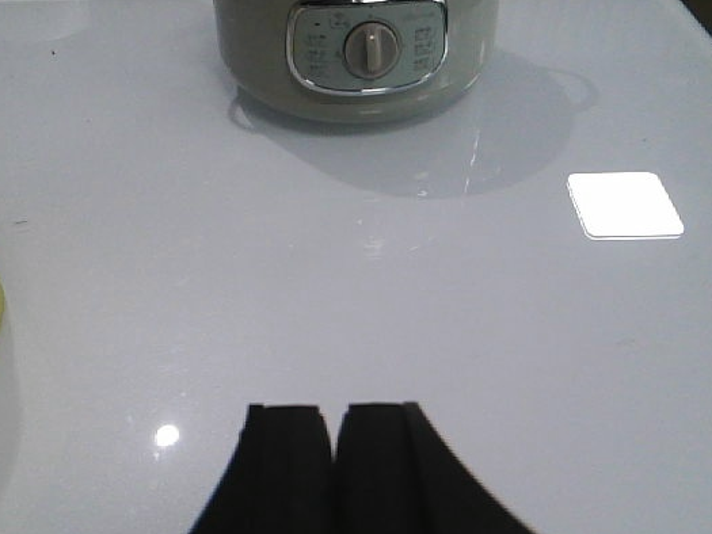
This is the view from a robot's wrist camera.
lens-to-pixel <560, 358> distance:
40.4 centimetres
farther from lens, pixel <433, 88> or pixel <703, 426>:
pixel <433, 88>
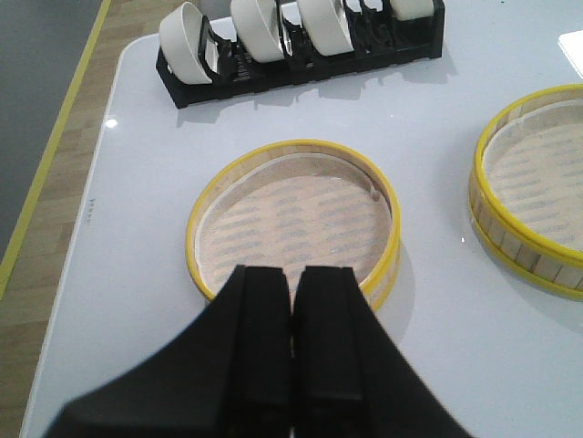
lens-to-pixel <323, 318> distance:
9.2 centimetres
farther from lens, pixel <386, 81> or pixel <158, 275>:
pixel <386, 81>
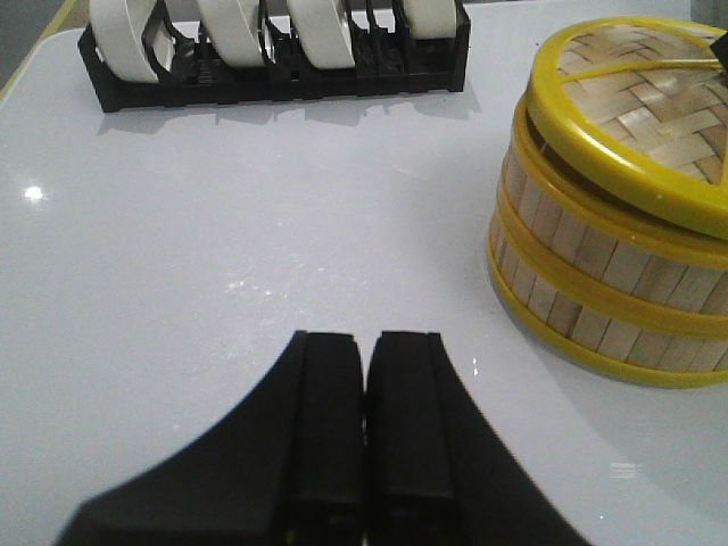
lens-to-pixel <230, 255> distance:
45.3 centimetres
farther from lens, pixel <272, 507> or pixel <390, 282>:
pixel <390, 282>
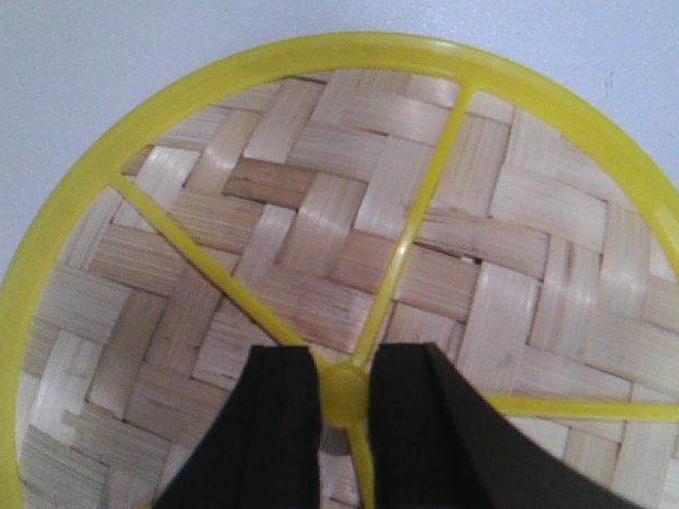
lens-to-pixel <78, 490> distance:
14.2 centimetres
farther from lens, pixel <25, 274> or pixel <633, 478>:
pixel <25, 274>
